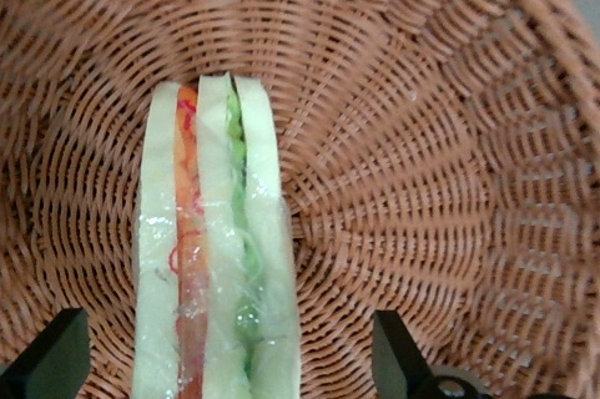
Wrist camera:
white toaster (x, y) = Not in the image
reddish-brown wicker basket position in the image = (467,156)
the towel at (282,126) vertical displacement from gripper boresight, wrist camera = Towel not found
